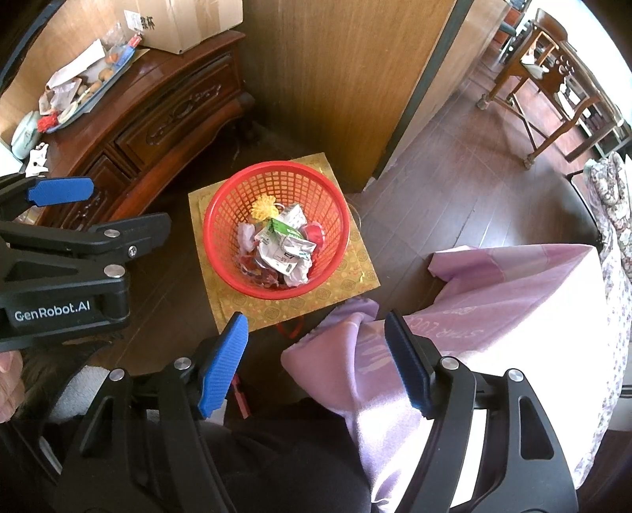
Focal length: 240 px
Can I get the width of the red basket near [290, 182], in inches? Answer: 8.3 inches
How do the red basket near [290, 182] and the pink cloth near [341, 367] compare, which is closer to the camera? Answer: The pink cloth
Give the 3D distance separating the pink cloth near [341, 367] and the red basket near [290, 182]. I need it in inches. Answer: 12.1 inches
